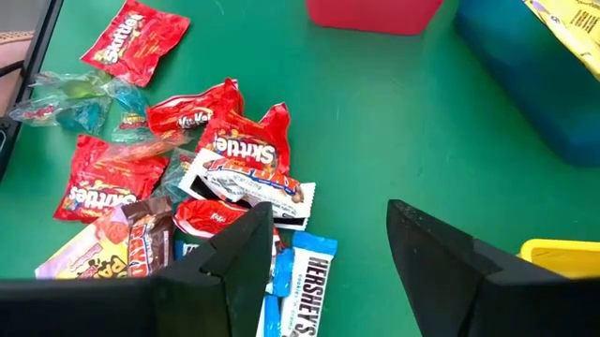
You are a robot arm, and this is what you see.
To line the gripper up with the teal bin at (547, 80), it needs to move 163 mm right.
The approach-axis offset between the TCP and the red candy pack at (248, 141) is 137 mm.
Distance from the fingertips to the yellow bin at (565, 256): 161 mm.
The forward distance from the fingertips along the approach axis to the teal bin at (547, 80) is 125 mm.
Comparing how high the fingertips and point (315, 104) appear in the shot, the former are lower.
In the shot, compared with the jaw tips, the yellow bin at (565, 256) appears lower.
